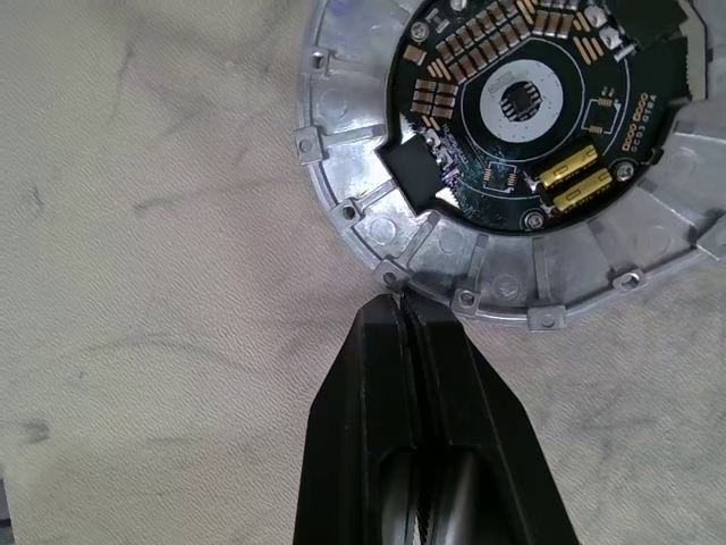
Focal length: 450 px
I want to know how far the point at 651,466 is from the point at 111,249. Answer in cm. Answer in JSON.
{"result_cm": 14.6}

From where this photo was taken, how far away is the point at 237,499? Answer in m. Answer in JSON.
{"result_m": 0.113}

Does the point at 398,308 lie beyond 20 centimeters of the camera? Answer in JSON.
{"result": false}

